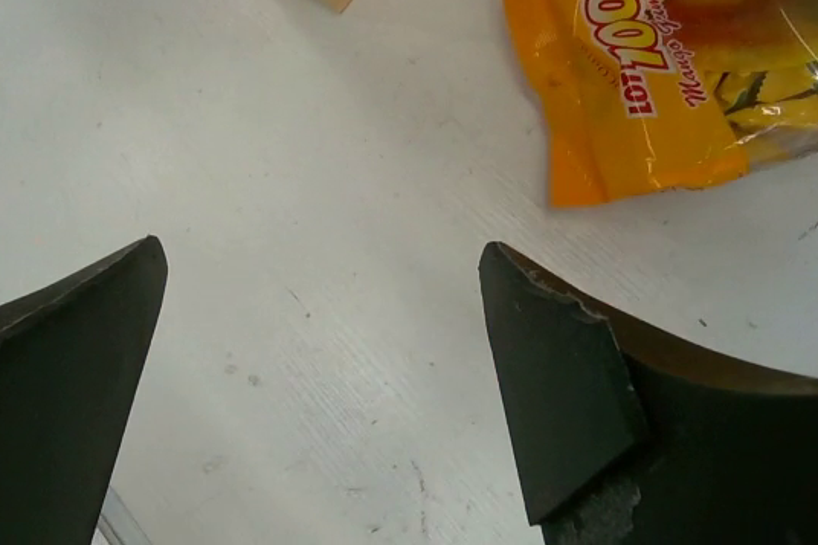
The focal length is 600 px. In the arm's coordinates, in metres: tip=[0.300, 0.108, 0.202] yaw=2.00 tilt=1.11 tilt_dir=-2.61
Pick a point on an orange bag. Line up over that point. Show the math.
Orange bag: at (682, 41)
Where the gripper would land: (401, 289)
Error right in the picture ≈ 0.131 m
Error up in the picture ≈ 0.104 m
Picture right, in the arm's axes = (cos(yaw), sin(yaw)) = (cos(2.00), sin(2.00)) = (-0.416, 0.909)
Picture up, in the arm's axes = (-sin(yaw), cos(yaw)) = (-0.909, -0.416)
Move = error right × picture right + error up × picture up = 0.131 × (-0.416, 0.909) + 0.104 × (-0.909, -0.416) = (-0.149, 0.076) m
Goal = tip + move = (0.300, 0.108) + (-0.149, 0.076) = (0.151, 0.184) m
Length of the move = √((-0.149)² + 0.076²) = 0.167 m
Lined up to begin with (within 0.02 m)? 0.167 ≥ 0.02, so no
